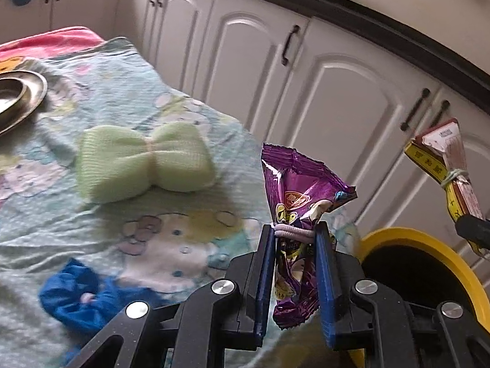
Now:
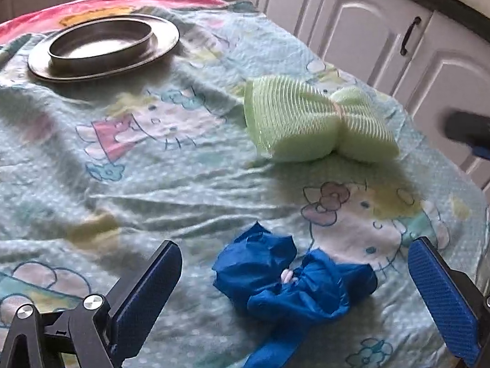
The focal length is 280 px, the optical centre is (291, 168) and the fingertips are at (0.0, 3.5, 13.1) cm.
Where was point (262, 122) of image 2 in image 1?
[85, 172]
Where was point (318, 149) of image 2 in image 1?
[133, 187]
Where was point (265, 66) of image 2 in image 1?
[116, 109]
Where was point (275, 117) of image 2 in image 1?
[94, 166]
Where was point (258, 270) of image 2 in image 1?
[64, 293]
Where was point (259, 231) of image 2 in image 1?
[72, 264]
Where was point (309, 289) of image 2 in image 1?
[99, 308]
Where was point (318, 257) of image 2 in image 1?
[107, 283]
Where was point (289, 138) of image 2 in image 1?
[103, 183]
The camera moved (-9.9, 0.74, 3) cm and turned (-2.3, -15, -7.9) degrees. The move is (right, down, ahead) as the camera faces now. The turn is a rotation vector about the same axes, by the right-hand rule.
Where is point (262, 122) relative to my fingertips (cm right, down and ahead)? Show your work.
Match in image 1: (85, 172)
Lens distortion: too large to triangulate
Estimated depth: about 20.7 cm
Right of the camera = (x - centre x) * depth / focal length = (262 - 291) * 20.7 / 280 = -2.1 cm
Down from the camera = (y - centre y) * depth / focal length = (122 - 168) * 20.7 / 280 = -3.4 cm
From the fingertips = (right, down, depth) - fingertips = (-2.1, -3.4, 20.7) - (0.0, 3.5, 13.1) = (-2.1, -6.9, 7.6) cm
Would the fingertips close on that exact spot? no
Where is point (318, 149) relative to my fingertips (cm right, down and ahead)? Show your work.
Match in image 1: (133, 187)
Lens distortion: too large to triangulate
Estimated depth: about 21.9 cm
Right of the camera = (x - centre x) * depth / focal length = (318 - 291) * 21.9 / 280 = 2.1 cm
Down from the camera = (y - centre y) * depth / focal length = (149 - 168) * 21.9 / 280 = -1.5 cm
From the fingertips = (right, down, depth) - fingertips = (2.1, -1.5, 21.9) - (0.0, 3.5, 13.1) = (2.1, -5.0, 8.8) cm
Would the fingertips close on that exact spot? no
